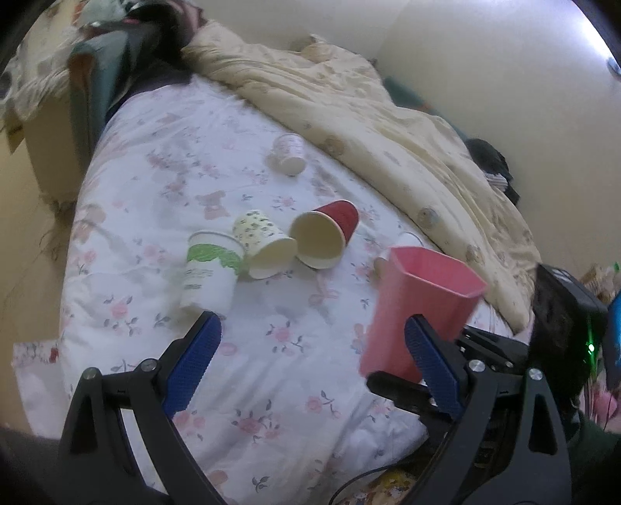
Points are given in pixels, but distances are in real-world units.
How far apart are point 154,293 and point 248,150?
35.9 centimetres

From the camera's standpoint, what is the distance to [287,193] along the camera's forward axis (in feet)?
1.453

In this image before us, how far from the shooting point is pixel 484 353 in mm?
139

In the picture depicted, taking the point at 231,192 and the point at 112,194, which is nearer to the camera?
the point at 112,194

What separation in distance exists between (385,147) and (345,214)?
346 mm

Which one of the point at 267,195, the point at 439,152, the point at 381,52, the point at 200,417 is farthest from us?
the point at 381,52

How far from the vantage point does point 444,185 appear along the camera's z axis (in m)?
0.652

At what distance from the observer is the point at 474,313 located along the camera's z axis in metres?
0.433

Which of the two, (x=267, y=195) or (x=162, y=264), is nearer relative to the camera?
(x=162, y=264)

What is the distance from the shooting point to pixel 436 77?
102.3 cm

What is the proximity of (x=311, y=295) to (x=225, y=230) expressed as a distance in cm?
15.5

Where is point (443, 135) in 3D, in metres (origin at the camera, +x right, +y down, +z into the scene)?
(0.552, -0.479, 0.814)

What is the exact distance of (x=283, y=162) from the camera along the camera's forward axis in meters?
0.451

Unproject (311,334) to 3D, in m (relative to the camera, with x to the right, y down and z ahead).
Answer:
(-0.001, 0.110, 0.296)

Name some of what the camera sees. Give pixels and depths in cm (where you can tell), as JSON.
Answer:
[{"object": "red cup", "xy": [326, 236], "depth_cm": 33.0}, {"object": "yellowish printed cup", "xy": [263, 243], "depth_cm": 27.0}, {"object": "cream quilt", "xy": [389, 127], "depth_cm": 74.6}, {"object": "pink cup", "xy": [418, 307]}]

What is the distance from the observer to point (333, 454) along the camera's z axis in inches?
7.50

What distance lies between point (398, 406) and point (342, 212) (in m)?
0.288

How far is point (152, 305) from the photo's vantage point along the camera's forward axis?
0.221m
